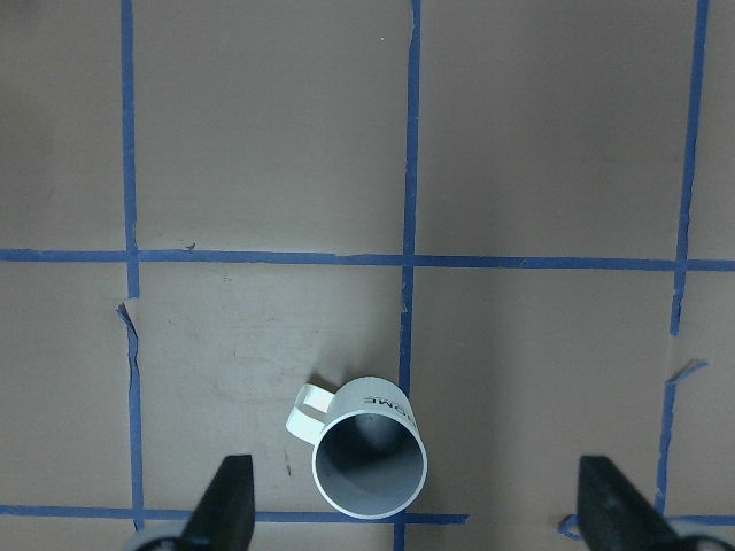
From this vantage point, how far off is the spot at x=408, y=223? Reply in plain English. Answer: I'd estimate 18.1 inches.
From this vantage point, how far off is the spot at x=168, y=215? Reply in plain English. Answer: I'd estimate 18.0 inches.
From this vantage point, how far off is the spot at x=617, y=74? Reply in plain English. Answer: I'd estimate 17.6 inches.
From this vantage point, how far off is the spot at x=26, y=351? Reply in plain English. Answer: I'd estimate 18.4 inches.
From this vantage point, how far off is the spot at x=261, y=529? Reply in plain English. Answer: I'd estimate 19.3 inches.
From this vantage point, how far off is the spot at x=184, y=503? Reply in plain English. Answer: I'd estimate 19.1 inches.
I need the actual distance from the spot at x=26, y=351 to the spot at x=184, y=503, not the on-screen one. Reply in plain English. Answer: About 7.7 inches, straight-line.
Could you estimate how far the spot at x=685, y=219 is from the camera? Reply in plain English. Answer: It's about 18.2 inches away.
